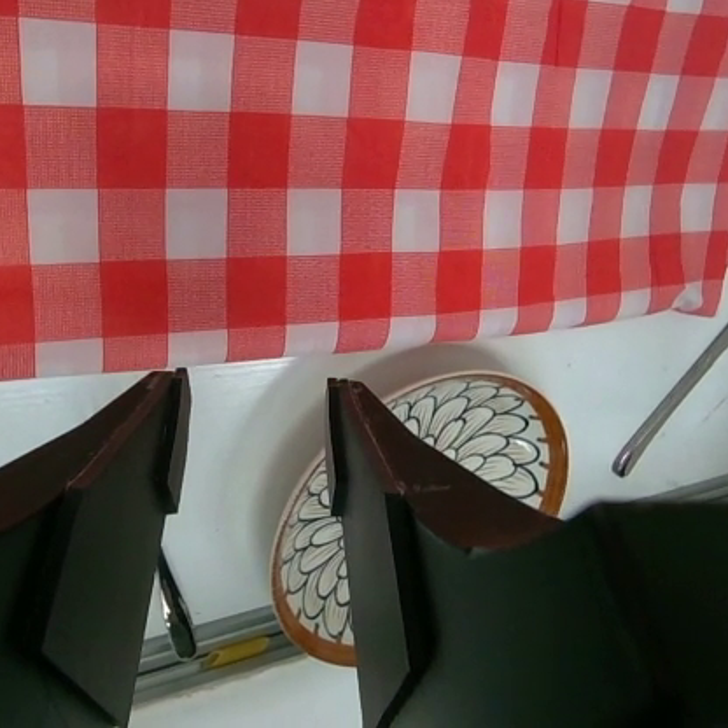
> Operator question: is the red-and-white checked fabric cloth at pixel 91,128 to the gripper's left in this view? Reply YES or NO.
YES
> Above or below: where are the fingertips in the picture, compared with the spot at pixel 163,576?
above
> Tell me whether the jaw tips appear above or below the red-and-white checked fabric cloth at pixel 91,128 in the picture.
below
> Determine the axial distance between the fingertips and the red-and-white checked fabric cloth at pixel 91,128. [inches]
6.0 in
